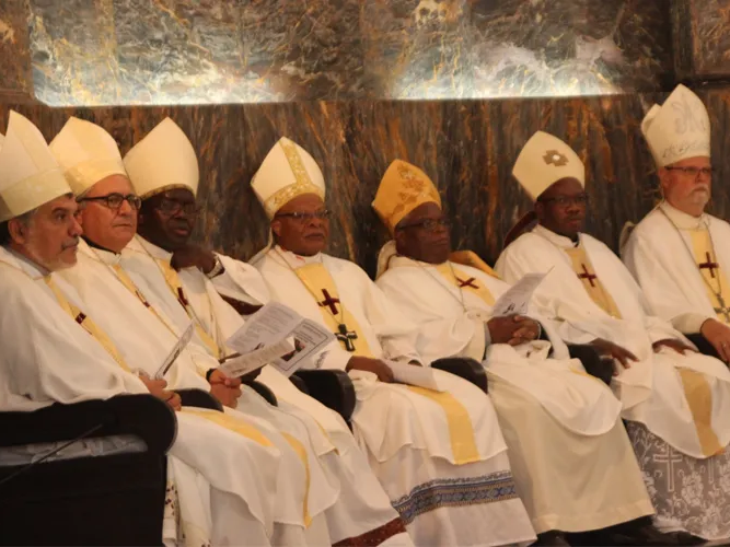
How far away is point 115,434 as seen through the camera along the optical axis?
5.23 meters

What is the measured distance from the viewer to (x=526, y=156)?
28.2 feet

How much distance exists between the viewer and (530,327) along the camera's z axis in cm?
763

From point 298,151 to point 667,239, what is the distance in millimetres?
2361

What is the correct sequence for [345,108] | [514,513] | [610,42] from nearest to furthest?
[514,513]
[345,108]
[610,42]

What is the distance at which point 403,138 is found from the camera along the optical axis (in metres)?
8.65

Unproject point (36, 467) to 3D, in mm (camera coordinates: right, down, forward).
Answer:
(-1144, 677, 5129)

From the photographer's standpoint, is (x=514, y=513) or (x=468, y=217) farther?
(x=468, y=217)

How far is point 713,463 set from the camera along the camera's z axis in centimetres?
743

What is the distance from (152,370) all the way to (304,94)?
330 centimetres

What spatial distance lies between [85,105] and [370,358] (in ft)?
7.39

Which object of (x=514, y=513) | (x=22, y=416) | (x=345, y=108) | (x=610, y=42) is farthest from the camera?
(x=610, y=42)

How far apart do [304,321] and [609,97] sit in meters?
3.97

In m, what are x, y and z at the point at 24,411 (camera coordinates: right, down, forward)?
(-1.20, 0.49, 5.21)

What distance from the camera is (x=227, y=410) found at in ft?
19.8

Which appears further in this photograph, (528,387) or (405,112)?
(405,112)

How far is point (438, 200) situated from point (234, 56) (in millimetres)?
1661

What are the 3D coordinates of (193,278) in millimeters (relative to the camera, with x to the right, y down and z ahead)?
(-826, 24, 7070)

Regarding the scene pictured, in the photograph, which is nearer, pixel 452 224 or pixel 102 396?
pixel 102 396

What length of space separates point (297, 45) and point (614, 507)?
11.8 feet

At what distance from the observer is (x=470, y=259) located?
8454mm

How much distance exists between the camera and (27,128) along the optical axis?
5795mm

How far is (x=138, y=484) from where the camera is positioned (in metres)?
5.14
